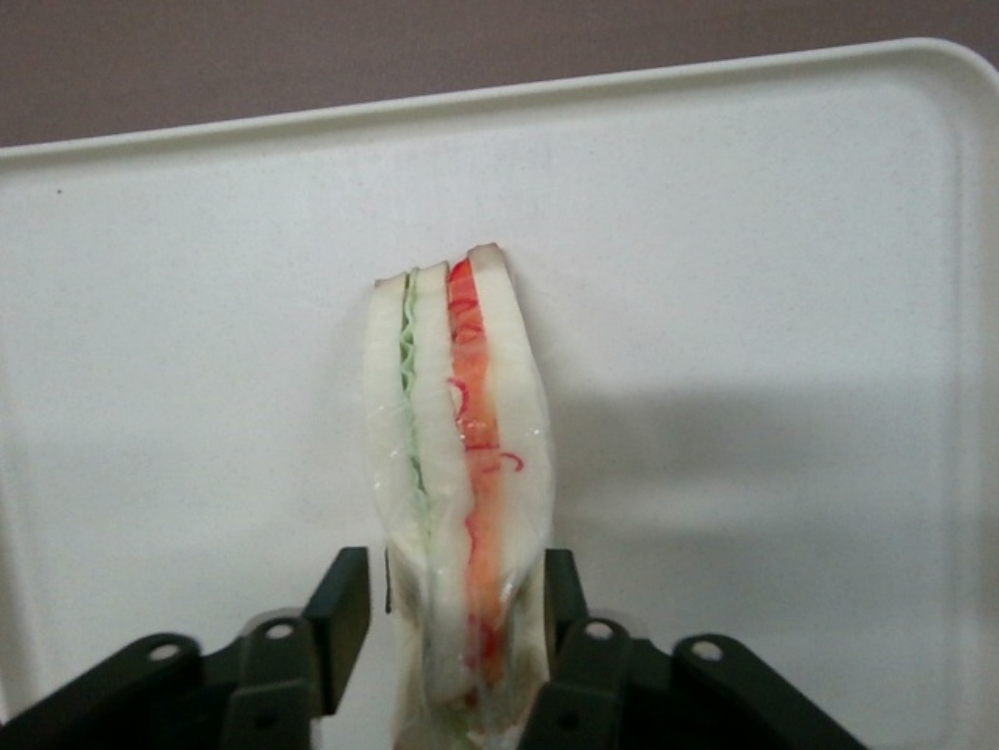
Tell me the gap between the fingertips and the tray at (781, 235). -> 6.1 in
Tell me the gap between the fingertips and the sandwich. -> 1.3 in
